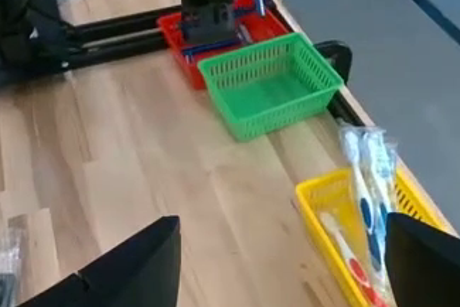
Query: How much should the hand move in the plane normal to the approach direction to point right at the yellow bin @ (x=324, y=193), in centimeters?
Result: 7.1 to the right, 15.4 down
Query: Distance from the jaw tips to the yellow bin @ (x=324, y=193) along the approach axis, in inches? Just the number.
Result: 13.4
